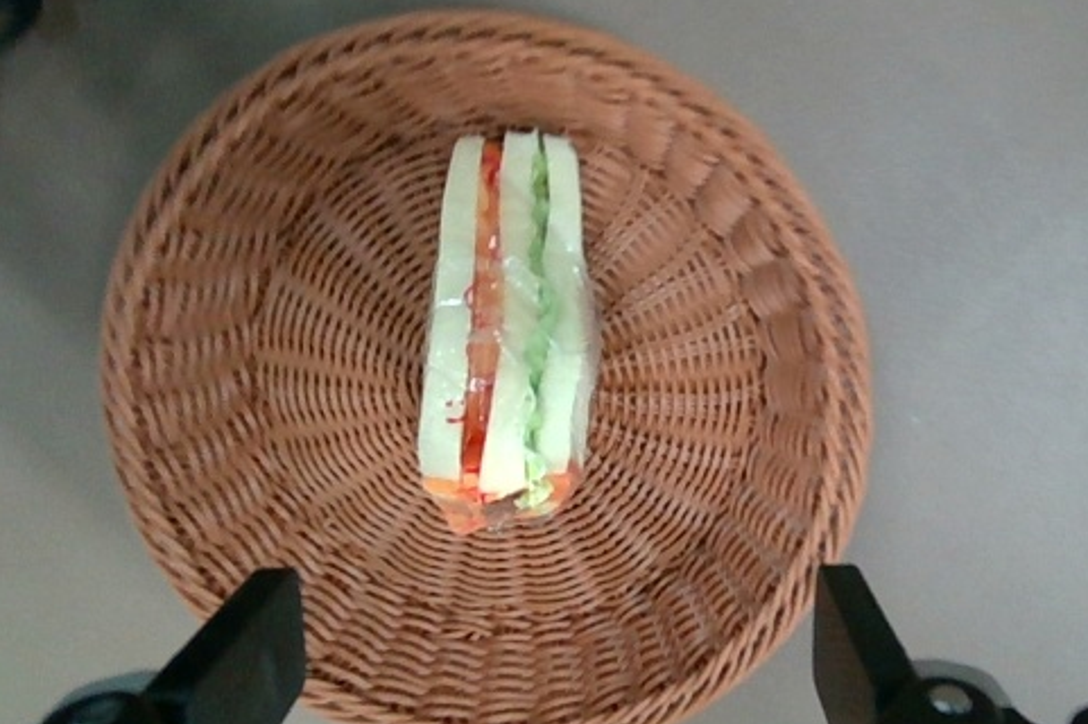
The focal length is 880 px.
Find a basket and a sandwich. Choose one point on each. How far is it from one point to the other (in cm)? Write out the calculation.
Basket: at (236, 415), depth: about 37.4 cm
Sandwich: at (510, 329), depth: about 27.9 cm
Offset in the image plane: about 14.2 cm
Depth offset = 37.4 - 27.9 = 9.5 cm
Distance = sqrt(offset in the image plane^2 + depth offset^2) = sqrt(14.2^2 + 9.5^2) = 17.1 cm
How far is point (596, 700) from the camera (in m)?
0.358
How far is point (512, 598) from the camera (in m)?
0.387
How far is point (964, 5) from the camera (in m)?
0.347
